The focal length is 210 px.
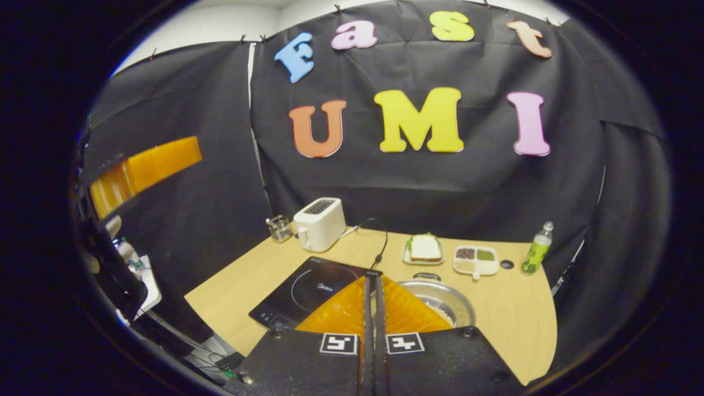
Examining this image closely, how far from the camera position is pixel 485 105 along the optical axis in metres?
0.597

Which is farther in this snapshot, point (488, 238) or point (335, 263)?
point (488, 238)

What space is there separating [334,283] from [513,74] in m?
1.098

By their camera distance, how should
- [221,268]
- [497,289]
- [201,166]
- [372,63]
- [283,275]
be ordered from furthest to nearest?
[221,268] > [201,166] > [372,63] > [283,275] > [497,289]

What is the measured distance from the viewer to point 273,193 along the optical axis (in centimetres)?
108.9

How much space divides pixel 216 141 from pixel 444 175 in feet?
3.661

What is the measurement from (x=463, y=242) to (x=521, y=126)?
593 mm

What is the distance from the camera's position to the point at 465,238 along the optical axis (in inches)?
32.42

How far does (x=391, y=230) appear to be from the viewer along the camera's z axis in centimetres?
96.8

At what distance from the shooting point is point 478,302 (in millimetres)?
406

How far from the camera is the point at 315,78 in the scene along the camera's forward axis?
80.6 cm

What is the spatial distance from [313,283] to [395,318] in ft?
1.608

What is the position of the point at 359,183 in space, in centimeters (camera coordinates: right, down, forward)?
(3.3, -7.5, 93.6)

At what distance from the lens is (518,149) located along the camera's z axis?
0.583 m

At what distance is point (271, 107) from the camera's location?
877 mm

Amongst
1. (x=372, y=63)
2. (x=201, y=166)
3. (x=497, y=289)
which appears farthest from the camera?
(x=201, y=166)

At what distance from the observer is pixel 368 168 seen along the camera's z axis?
2.952 feet

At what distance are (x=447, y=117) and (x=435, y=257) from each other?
616 mm

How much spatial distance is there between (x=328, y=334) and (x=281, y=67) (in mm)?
1173

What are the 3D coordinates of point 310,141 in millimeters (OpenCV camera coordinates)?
(-203, -303, 919)

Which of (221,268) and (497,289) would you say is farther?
(221,268)

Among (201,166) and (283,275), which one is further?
(201,166)

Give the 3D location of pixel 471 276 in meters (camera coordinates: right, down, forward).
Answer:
(0.369, 0.284, 0.510)
